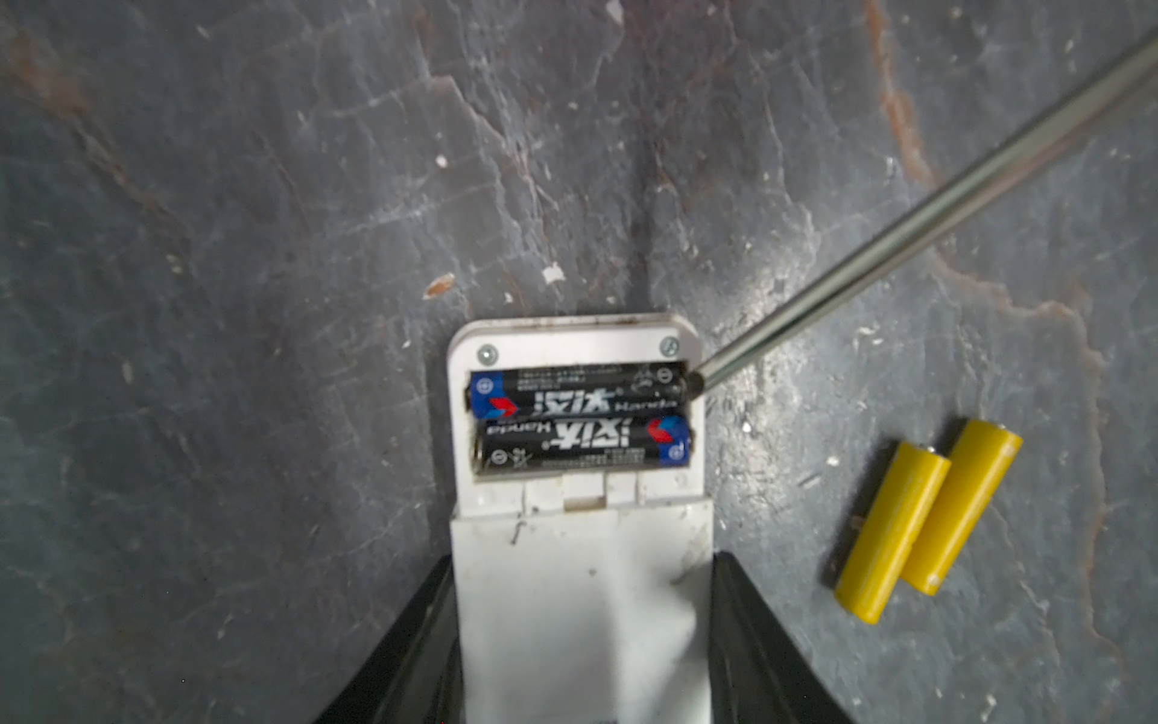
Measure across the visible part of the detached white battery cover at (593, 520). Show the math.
True span ≈ 5.4 cm
Edges: (451, 524), (712, 518)
Span in the image = sqrt((712 - 451)^2 + (524 - 518)^2) = 261 px
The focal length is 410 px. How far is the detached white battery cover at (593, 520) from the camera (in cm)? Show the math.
Distance from the camera = focal length * true span / span in the image = 410 * 5.4 / 261 = 8.5 cm
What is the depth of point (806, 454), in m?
0.104
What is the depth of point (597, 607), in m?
0.084
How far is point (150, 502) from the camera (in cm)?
9.0
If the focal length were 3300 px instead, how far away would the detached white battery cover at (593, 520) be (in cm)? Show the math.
Distance from the camera = focal length * true span / span in the image = 3300 * 5.4 / 261 = 68.3 cm
